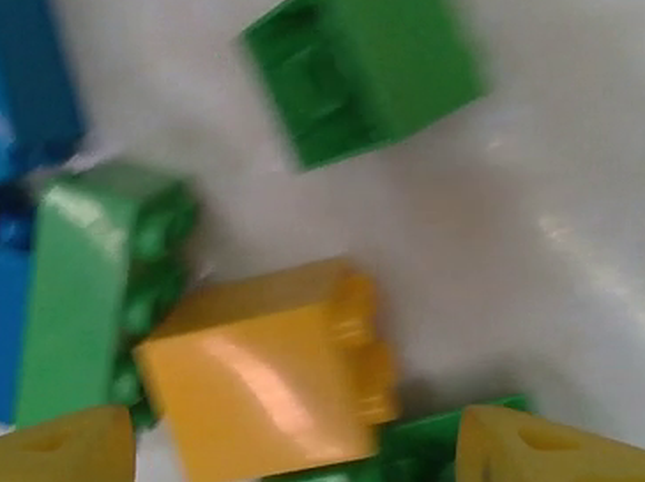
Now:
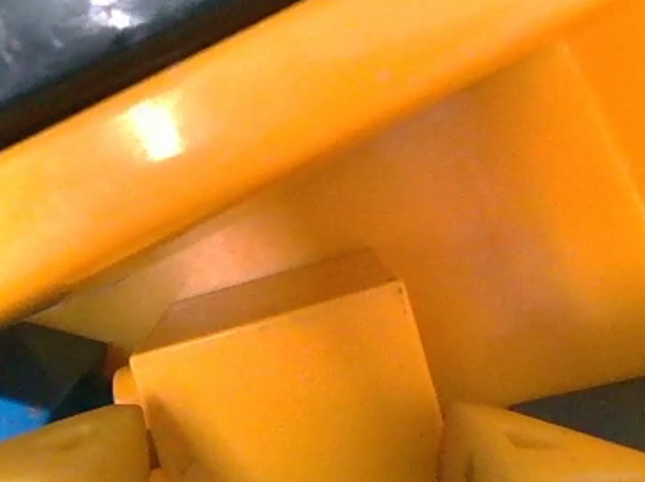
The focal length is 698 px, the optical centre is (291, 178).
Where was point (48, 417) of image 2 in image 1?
on the gripper
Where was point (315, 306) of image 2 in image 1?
moved
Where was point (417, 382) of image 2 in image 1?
moved
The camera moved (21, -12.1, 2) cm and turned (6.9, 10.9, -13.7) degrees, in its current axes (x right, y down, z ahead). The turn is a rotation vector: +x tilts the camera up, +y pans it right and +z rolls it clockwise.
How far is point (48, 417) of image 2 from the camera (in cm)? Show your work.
Same point in image 1: it moves with the camera, so can't triangulate
Depth ≈ 9.6 cm
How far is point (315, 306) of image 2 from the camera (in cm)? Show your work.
Same point in image 1: it moved, so can't triangulate
Depth ≈ 9.3 cm
